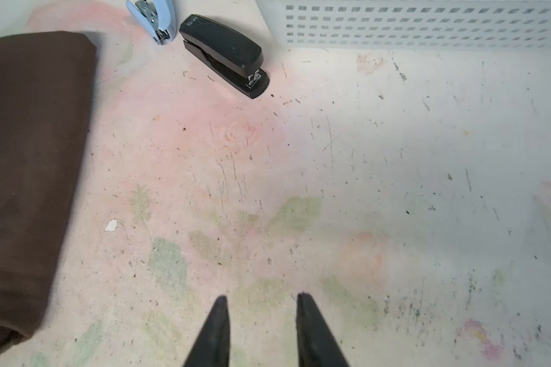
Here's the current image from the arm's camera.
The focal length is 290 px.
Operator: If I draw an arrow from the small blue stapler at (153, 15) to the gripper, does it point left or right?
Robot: right
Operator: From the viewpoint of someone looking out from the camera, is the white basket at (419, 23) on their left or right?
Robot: right
